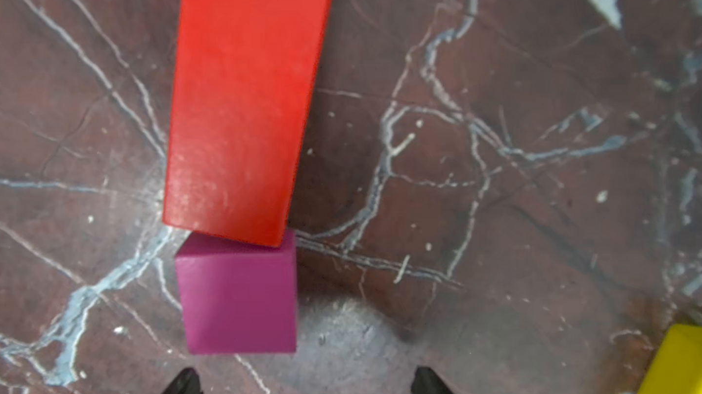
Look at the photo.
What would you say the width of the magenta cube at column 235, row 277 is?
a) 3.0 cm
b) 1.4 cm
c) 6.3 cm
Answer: a
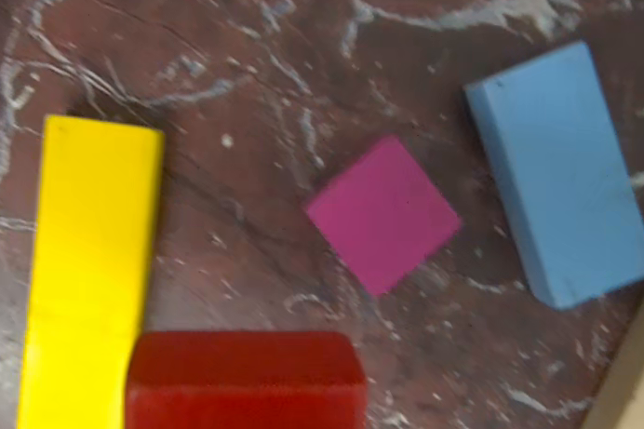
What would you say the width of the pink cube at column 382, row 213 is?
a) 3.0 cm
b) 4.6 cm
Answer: a
